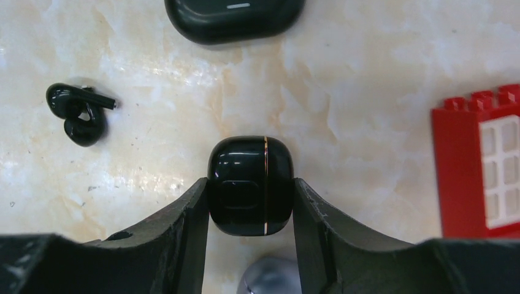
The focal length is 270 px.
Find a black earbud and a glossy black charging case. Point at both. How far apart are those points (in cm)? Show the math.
Black earbud: at (71, 100), depth ≈ 13.2 cm
Glossy black charging case: at (213, 21), depth ≈ 11.9 cm
Offset in the image plane ≈ 8.1 cm
Depth offset = 13.2 - 11.9 = 1.3 cm
Straight-line distance = √(offset in the image plane² + depth offset²) = √(8.1² + 1.3²) = 8.2 cm
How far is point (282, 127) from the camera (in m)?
0.153
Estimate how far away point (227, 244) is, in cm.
16.5
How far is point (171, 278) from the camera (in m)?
0.071
